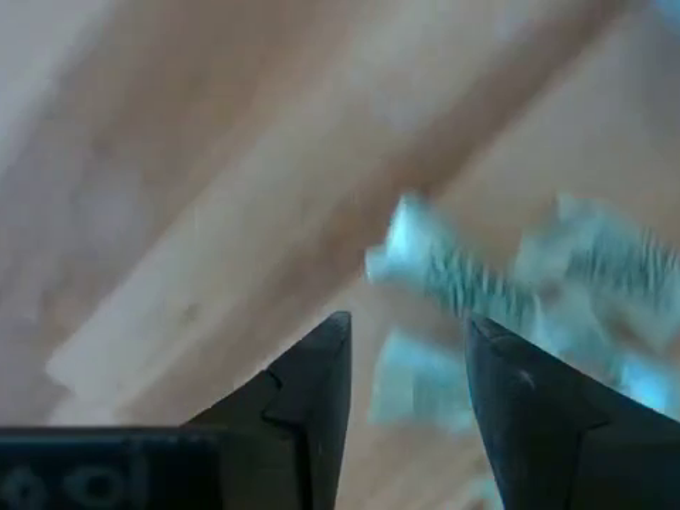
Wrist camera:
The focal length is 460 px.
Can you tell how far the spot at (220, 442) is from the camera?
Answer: 3.6 cm
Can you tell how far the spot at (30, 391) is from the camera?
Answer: 13.6 cm
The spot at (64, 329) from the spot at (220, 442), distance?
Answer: 11.6 cm
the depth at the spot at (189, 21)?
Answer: 11.2 cm
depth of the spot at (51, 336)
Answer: 13.1 cm
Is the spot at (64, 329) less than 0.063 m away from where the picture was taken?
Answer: no
